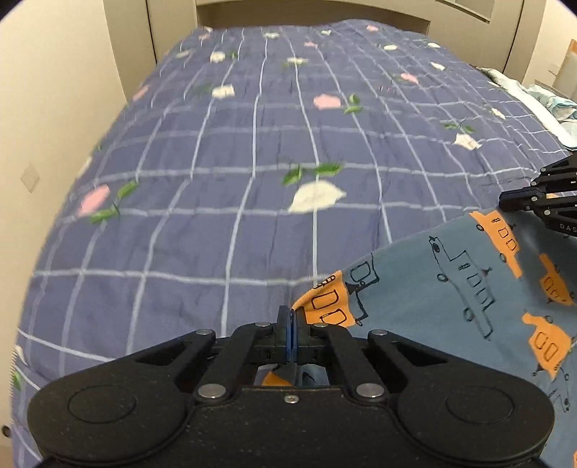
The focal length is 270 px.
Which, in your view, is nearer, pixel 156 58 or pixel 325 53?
pixel 325 53

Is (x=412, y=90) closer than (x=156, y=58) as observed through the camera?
Yes

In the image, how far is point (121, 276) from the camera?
0.188m

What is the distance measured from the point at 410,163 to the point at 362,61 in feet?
1.395

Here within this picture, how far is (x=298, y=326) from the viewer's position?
4.72 inches

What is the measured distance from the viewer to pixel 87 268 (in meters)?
0.189

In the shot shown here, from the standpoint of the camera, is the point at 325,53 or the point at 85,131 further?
the point at 85,131

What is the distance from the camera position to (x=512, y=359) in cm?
16.0

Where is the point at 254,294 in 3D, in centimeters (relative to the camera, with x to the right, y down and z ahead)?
(-2.8, 3.3, 19.3)

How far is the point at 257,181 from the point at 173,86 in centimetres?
35.0

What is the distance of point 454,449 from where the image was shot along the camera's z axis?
0.035 m

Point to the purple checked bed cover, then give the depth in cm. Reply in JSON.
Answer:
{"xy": [216, 223], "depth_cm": 22.8}

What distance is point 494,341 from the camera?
0.170 metres

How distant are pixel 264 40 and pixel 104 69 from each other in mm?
1152

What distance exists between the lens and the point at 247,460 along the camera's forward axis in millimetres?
38

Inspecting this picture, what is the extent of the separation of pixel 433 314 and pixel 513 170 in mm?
311

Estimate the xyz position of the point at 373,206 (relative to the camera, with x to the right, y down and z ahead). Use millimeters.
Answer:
(77, -40, 246)

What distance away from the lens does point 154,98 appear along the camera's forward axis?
0.392 metres
